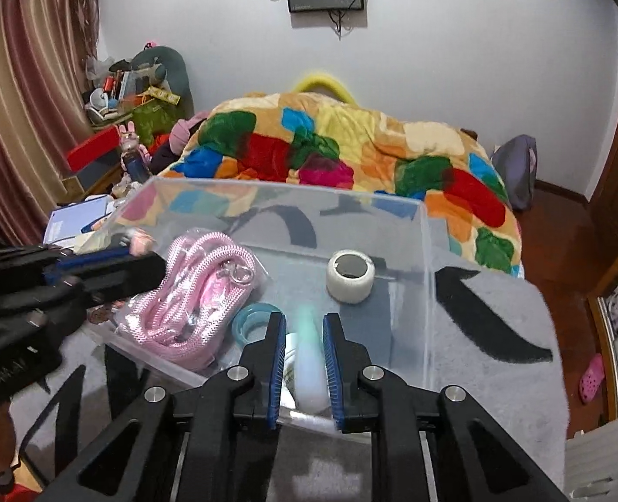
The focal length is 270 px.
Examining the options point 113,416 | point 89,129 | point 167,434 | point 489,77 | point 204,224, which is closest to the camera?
point 167,434

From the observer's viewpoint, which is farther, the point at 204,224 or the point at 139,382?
the point at 204,224

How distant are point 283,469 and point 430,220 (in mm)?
435

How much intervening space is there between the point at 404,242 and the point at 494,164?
1.588 meters

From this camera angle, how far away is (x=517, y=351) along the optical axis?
0.528 feet

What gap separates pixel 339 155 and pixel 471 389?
2.141 ft

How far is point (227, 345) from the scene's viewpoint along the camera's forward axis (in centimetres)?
18.8

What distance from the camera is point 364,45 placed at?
1.146 meters

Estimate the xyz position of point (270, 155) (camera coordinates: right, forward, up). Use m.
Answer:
(-0.095, 0.643, 0.242)

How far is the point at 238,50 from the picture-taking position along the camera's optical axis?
1.260m

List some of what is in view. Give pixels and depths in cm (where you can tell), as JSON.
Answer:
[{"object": "white tape roll", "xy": [350, 281], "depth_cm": 19.7}, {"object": "teal tape ring", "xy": [249, 321]}, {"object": "multicoloured patchwork quilt", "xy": [349, 149], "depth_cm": 70.5}, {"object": "clear plastic bin", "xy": [426, 271]}, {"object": "pale mint-and-white tube", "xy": [309, 358]}]

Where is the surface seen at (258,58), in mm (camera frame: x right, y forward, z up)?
(-288, 1294, 1161)

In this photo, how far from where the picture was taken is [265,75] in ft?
4.519

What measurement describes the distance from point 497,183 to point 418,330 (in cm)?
66.5

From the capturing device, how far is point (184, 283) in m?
0.190

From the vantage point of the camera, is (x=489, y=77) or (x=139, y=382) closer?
(x=139, y=382)

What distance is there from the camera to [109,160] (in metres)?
0.930

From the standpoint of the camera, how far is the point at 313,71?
1324 mm
